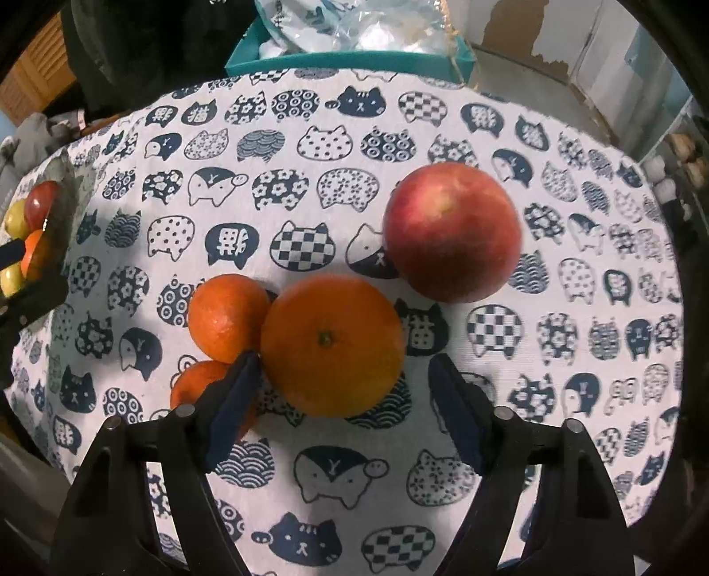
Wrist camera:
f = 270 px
**Scanning the image column by column from right to left, which do you reach first, the larger orange at <331, 335> or the dark red apple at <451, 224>?**
The dark red apple

**Which side of the dark red apple needs a block so the larger orange at <331, 335> can't slide sideways into it, left or right, from the camera's view?**
Left

